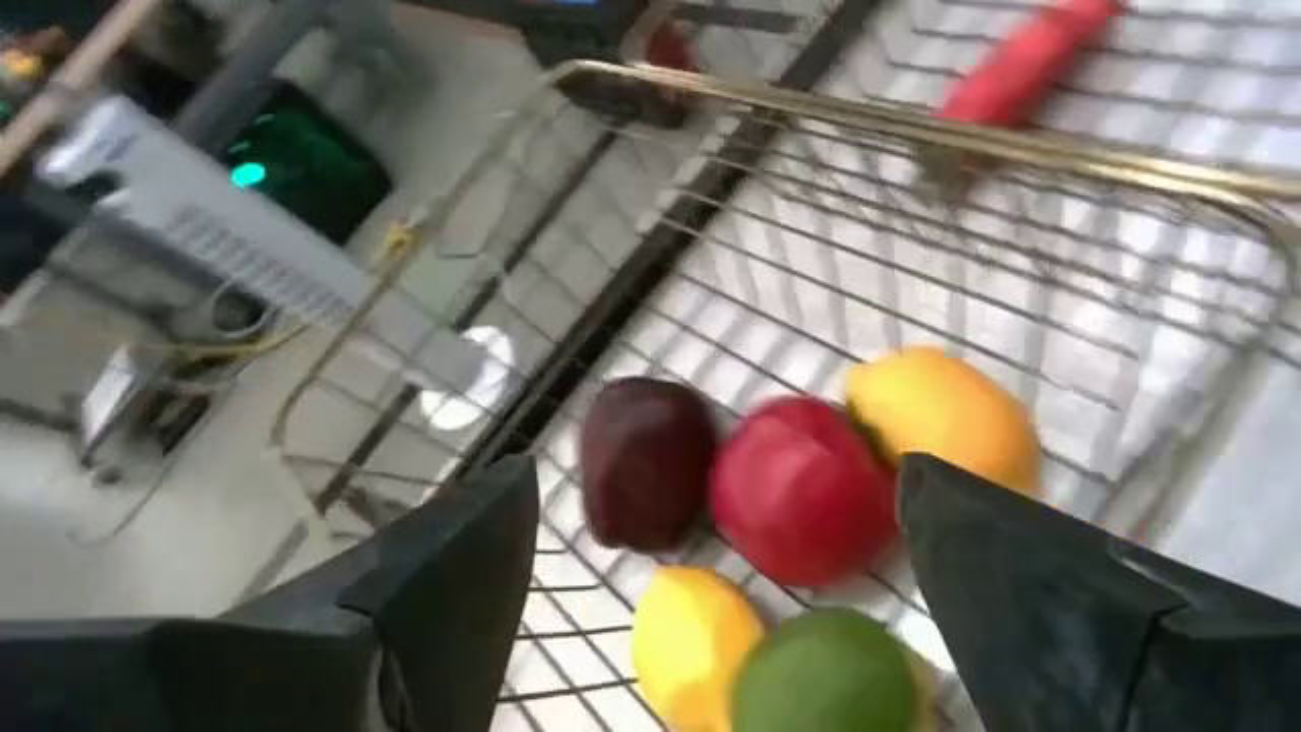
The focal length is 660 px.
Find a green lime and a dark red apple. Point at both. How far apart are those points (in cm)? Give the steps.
Green lime: at (824, 680), depth ≈ 19.2 cm
Dark red apple: at (647, 446), depth ≈ 25.3 cm
Gap in the image plane ≈ 8.1 cm
Depth gap = 25.3 − 19.2 = 6.1 cm
Total distance = √(gap in the image plane² + depth gap²) = √(8.1² + 6.1²) = 10.1 cm
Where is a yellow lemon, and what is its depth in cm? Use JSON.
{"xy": [698, 631], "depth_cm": 22.6}
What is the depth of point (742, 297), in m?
0.353
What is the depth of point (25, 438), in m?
2.950
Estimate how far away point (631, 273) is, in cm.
38.3
